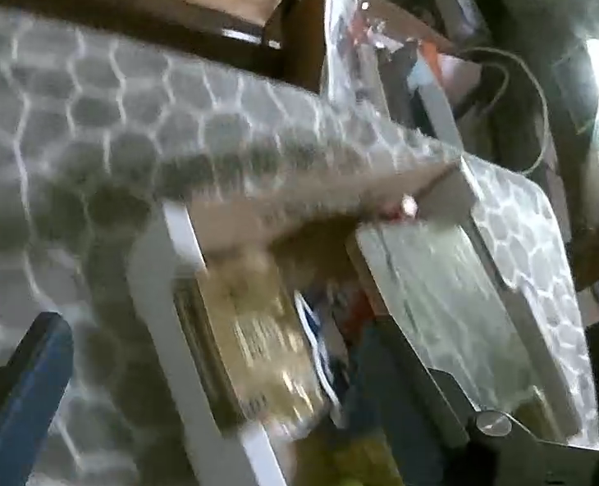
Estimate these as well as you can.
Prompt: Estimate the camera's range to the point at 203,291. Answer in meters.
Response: Roughly 0.17 meters from the viewpoint.

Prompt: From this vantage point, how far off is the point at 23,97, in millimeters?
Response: Estimated at 218 millimeters.

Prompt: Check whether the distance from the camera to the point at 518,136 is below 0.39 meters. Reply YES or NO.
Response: NO

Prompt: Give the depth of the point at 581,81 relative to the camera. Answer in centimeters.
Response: Around 64 centimeters.

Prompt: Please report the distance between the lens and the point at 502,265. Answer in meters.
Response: About 0.37 meters from the camera.

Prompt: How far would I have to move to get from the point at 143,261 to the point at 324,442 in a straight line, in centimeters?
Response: Close to 12 centimeters.

